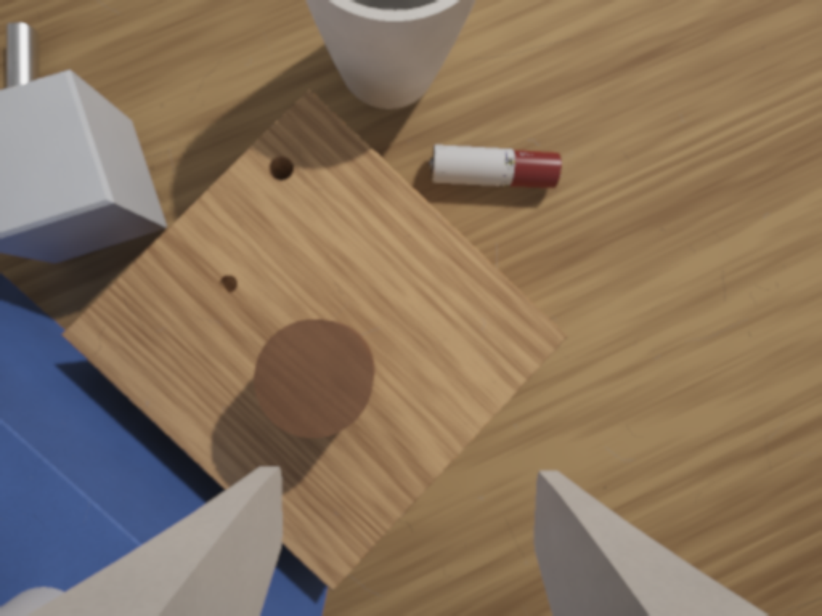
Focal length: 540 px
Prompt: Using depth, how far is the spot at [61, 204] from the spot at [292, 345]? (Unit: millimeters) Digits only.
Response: 91

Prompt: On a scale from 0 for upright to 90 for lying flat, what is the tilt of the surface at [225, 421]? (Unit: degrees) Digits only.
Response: 90

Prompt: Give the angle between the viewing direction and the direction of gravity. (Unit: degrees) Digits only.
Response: 4

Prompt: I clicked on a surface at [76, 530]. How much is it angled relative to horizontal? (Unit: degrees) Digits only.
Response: 0

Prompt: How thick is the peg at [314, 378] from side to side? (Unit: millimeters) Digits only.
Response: 32

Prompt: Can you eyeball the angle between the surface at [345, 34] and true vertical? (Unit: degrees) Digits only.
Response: 5

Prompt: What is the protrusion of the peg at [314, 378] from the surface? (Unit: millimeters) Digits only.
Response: 28

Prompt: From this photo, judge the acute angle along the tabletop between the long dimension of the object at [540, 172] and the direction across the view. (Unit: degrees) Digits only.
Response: 2

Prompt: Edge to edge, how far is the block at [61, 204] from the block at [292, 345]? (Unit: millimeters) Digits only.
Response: 17

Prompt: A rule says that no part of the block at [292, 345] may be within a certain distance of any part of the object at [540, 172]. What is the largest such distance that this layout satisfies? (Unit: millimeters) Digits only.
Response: 15

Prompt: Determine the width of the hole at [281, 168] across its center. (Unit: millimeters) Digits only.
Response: 8

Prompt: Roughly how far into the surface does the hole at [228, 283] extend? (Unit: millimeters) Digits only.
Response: 6

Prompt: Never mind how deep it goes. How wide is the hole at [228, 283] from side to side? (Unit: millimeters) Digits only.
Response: 6

